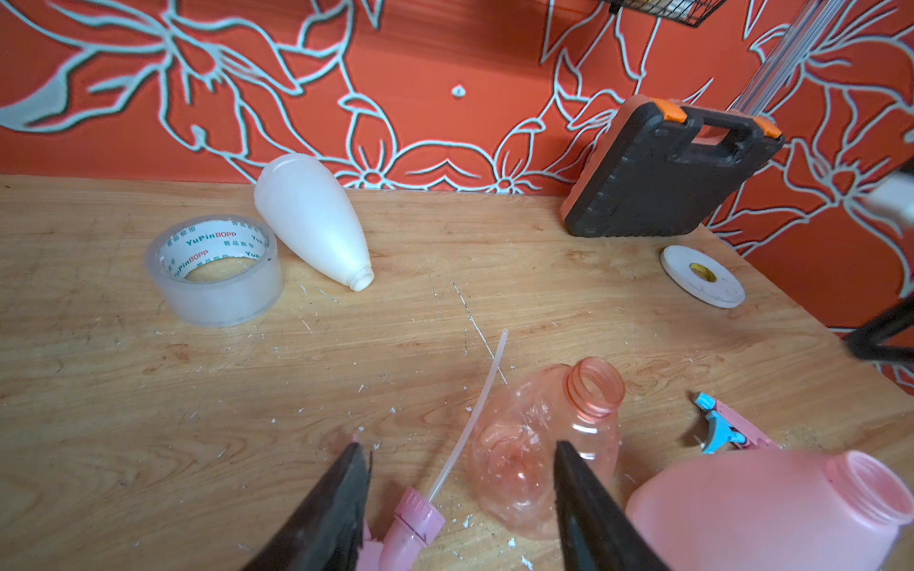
Q1. Coming at the cream-white bottle @ <312, 217> from the side nearest the gripper: is that from the left or right in the image?
A) right
B) left
A1. A

Q2. To bring the camera into contact with one of the all-pink nozzle or the cream-white bottle @ <312, 217>, which needs less travel?
A) the all-pink nozzle
B) the cream-white bottle
A2. A

Q3. Suppose someone stood far beyond both objects, looking straight back toward the camera. Which would be nearer to them, the cream-white bottle @ <312, 217> or the all-pink nozzle?
A) the cream-white bottle
B) the all-pink nozzle
A3. A

Q4. Which side edge of the image, right or left, would the cream-white bottle @ <312, 217> reach if pushed sideways along the longest route out?
A) left
B) right
A4. B

